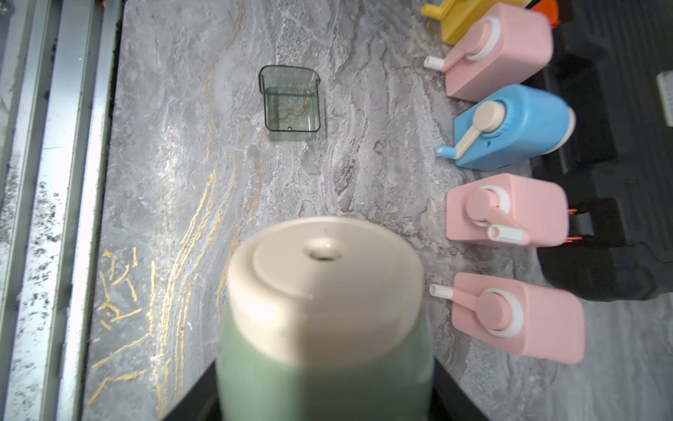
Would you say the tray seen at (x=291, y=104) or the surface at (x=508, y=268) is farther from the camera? The surface at (x=508, y=268) is further away.
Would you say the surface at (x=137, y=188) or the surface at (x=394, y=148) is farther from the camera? The surface at (x=394, y=148) is further away.
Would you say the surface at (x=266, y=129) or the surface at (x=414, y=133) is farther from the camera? The surface at (x=414, y=133) is further away.
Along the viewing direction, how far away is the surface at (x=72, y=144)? Somewhere near 18.5 cm.
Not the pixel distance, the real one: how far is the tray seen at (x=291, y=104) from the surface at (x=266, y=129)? Estimated: 3.7 cm.
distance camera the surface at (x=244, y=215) Approximately 21.2 cm.
